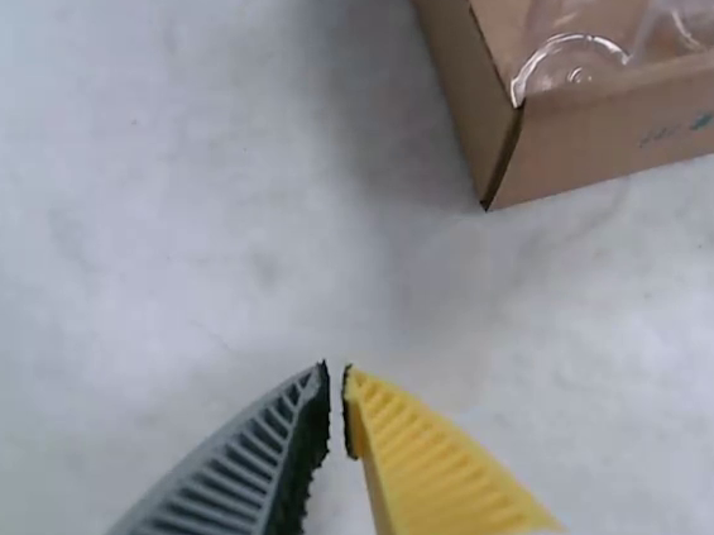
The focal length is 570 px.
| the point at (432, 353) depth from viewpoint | 0.17 meters |
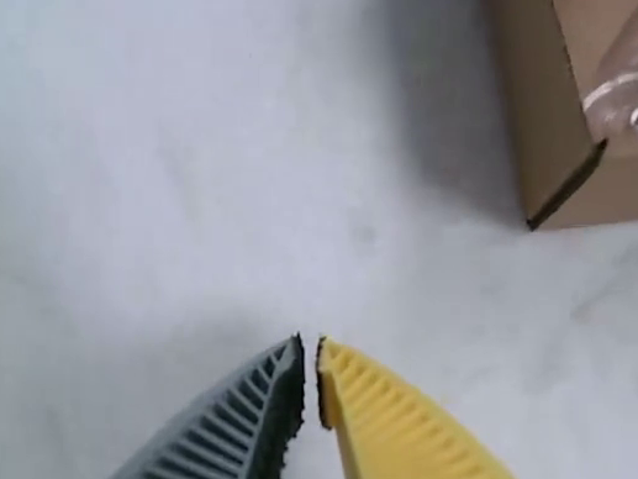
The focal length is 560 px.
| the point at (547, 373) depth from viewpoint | 0.16 meters |
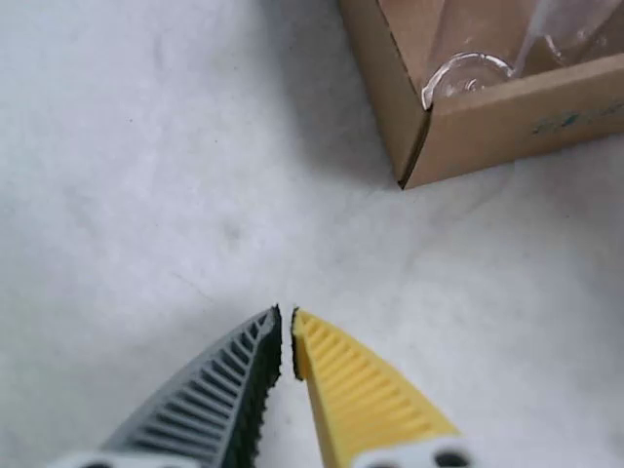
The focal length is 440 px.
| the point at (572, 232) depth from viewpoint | 0.17 meters |
